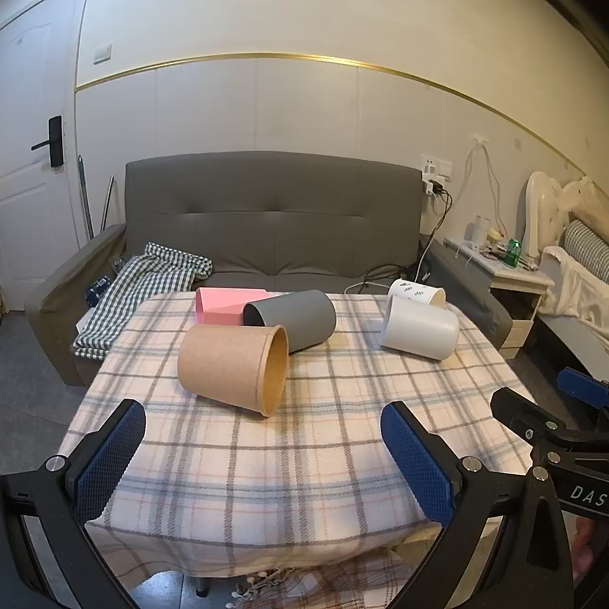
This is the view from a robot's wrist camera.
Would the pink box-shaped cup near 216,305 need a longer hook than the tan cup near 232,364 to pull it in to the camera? yes
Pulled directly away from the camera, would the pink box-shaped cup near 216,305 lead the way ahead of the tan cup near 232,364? yes
